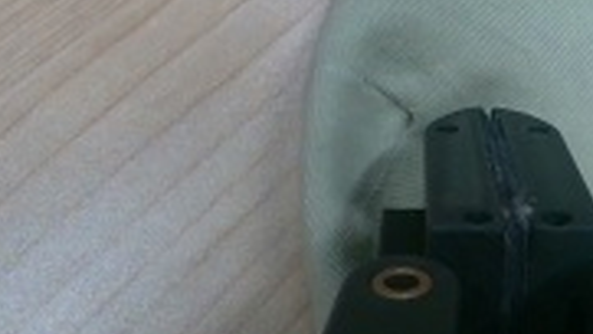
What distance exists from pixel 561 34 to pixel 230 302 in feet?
0.230

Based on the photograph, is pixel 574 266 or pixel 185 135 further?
pixel 185 135

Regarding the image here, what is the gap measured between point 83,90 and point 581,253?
0.282ft

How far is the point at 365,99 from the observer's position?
10.0cm

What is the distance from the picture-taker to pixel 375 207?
0.315 feet

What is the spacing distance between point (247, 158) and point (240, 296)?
0.022m

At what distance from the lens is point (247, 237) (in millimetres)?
113

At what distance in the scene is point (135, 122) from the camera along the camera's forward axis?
0.398ft

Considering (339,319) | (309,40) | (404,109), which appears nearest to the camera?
(339,319)

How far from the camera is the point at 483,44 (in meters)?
0.101

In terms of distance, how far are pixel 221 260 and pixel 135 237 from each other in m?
0.014

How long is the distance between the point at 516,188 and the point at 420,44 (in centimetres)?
3.0

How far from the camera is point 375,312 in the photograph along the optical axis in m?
0.066

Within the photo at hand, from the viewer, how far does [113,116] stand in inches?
4.80

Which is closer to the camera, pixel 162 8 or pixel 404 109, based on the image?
pixel 404 109

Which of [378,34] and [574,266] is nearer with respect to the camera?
[574,266]

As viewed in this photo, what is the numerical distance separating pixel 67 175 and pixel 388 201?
5.3 centimetres

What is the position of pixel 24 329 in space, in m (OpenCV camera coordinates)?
(-0.039, 0.024, 0.112)

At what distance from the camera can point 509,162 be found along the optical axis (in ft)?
0.280

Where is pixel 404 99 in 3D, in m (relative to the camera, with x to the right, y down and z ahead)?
(0.016, -0.010, 0.100)

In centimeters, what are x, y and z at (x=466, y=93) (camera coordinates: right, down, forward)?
(2.5, -1.1, 10.0)

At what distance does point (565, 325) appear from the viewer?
0.240 ft

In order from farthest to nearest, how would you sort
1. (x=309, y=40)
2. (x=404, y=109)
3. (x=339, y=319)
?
(x=309, y=40) > (x=404, y=109) > (x=339, y=319)
